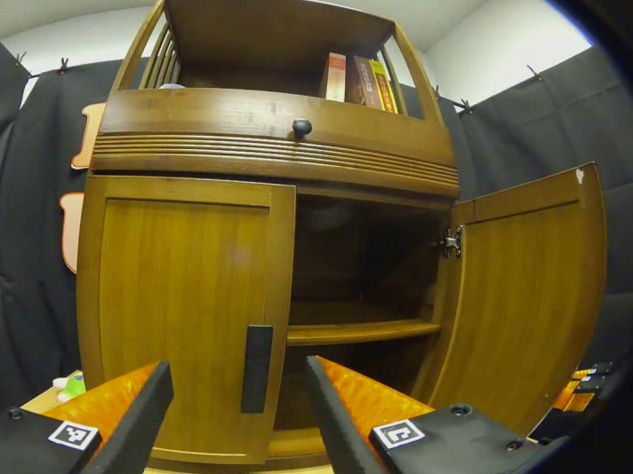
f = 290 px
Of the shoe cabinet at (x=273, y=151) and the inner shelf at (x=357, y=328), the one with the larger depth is the inner shelf.
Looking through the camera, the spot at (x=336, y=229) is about 0.749 m away.
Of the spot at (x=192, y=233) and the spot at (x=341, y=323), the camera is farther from the spot at (x=341, y=323).
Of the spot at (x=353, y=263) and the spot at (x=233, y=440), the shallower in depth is the spot at (x=233, y=440).
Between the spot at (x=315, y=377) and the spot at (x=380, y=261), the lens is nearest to the spot at (x=315, y=377).
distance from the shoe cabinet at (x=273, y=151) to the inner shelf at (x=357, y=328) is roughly 0.325 m
